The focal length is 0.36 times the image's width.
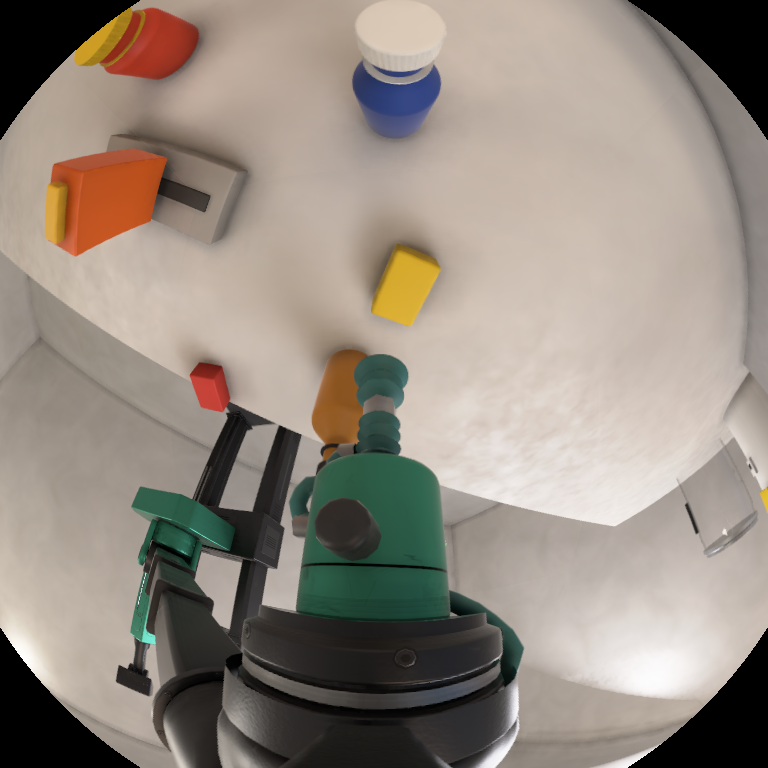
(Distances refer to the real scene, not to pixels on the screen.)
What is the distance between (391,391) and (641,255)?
0.32 meters

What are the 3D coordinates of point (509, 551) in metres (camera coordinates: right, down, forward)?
(1.215, 1.622, 2.116)

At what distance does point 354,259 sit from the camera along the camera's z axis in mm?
218

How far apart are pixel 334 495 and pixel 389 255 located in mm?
205

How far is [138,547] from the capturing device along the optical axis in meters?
1.11

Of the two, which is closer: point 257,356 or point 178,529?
point 257,356

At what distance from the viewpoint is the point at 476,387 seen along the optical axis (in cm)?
31.3

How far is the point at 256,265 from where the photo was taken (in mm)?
219

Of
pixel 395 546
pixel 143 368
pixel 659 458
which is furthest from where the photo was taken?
pixel 143 368

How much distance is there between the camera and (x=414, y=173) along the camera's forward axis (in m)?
0.17

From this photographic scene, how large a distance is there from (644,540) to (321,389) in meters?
2.41

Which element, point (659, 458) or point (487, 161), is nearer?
point (487, 161)

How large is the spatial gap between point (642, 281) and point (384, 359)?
1.075 feet

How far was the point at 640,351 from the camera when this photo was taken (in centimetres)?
26.2

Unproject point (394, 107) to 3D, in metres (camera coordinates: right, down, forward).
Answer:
(0.005, -0.129, 0.081)

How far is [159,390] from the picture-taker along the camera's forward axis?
1539 mm

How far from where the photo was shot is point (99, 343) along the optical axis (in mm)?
1240

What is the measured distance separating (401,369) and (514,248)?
0.582ft

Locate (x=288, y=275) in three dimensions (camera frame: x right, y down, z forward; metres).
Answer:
(-0.087, -0.099, 0.227)

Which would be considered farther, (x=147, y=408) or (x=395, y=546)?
(x=147, y=408)

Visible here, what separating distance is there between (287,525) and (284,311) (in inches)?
88.17

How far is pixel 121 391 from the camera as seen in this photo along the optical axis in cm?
157.0

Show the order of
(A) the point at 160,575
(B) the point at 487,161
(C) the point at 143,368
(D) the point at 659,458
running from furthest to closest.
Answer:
(C) the point at 143,368, (D) the point at 659,458, (A) the point at 160,575, (B) the point at 487,161
